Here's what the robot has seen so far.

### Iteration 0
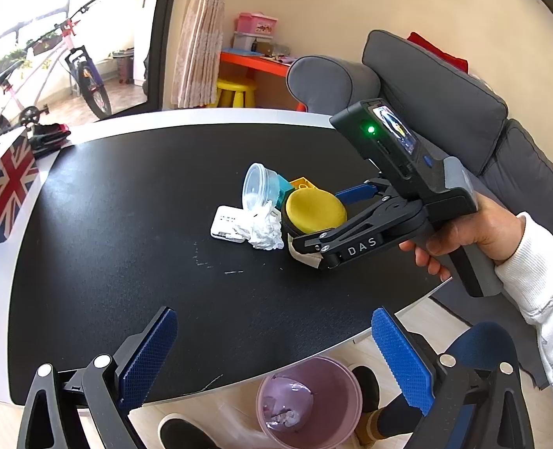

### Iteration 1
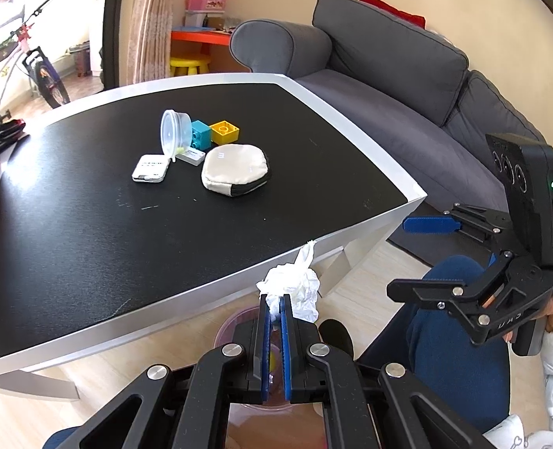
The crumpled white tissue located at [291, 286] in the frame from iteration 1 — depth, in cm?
12.2 cm
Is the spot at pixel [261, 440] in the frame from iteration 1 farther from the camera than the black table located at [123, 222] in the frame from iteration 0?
Yes
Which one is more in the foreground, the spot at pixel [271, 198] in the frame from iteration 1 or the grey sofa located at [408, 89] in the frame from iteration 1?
The spot at pixel [271, 198] in the frame from iteration 1
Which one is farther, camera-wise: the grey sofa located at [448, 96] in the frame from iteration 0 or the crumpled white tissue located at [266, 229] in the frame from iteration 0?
The grey sofa
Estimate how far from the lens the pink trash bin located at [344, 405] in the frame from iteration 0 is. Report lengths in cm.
39.1 cm
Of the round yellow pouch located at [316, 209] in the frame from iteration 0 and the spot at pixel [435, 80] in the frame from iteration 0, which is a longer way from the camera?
The spot at pixel [435, 80] in the frame from iteration 0
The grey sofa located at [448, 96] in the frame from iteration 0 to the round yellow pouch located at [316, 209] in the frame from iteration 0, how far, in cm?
108.1 cm
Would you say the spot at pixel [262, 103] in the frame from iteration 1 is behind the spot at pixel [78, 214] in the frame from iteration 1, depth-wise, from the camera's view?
Yes
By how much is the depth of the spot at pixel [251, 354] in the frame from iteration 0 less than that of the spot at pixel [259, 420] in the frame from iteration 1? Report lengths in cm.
26.4 cm
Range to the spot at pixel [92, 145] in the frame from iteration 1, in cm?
27.3 cm
